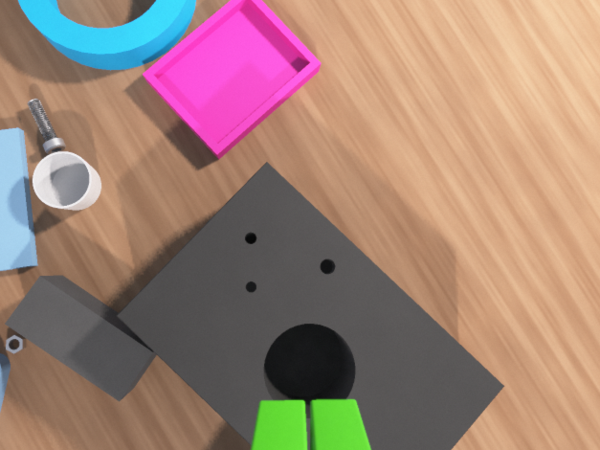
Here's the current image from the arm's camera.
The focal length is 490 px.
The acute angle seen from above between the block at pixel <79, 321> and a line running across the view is 34 degrees.
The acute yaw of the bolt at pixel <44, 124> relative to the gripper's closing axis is 64 degrees.
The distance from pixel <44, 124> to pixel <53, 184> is 0.037 meters.
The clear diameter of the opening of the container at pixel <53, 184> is 0.032 meters.
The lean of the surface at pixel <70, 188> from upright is 90 degrees.
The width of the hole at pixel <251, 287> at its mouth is 0.006 meters.
